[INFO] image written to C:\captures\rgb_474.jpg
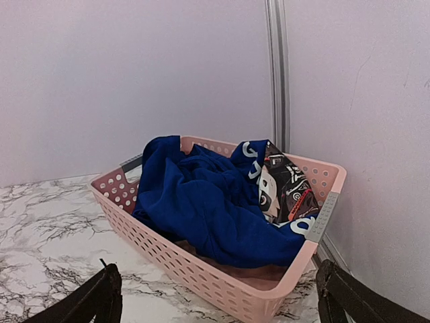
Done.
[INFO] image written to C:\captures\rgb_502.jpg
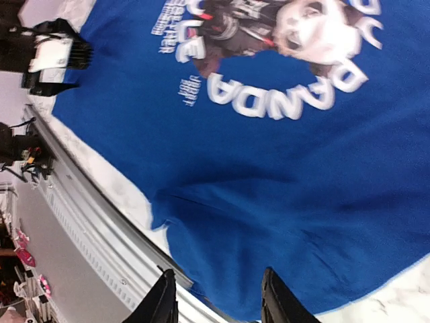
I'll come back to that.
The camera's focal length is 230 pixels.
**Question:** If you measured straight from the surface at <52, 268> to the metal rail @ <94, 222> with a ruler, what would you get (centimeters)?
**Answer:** 30.5 cm.

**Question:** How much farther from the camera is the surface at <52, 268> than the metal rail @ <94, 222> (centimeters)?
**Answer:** 11.1 cm.

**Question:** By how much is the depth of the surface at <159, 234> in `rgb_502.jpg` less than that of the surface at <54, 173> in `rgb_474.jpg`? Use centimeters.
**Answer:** 24.2 cm.

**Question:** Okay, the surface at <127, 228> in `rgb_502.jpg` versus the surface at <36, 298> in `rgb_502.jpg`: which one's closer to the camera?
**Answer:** The surface at <127, 228> in `rgb_502.jpg`.

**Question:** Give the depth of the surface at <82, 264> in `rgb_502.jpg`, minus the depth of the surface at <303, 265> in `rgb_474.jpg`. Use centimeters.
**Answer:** 21.7 cm.

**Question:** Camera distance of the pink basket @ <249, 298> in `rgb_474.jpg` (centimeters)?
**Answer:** 14.0 cm.

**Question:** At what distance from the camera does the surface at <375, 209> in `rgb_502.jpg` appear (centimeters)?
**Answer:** 14.9 cm.

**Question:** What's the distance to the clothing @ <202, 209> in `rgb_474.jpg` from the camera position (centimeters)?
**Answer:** 23.7 cm.

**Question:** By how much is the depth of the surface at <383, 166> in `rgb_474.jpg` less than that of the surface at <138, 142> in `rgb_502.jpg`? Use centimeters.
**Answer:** 5.9 cm.

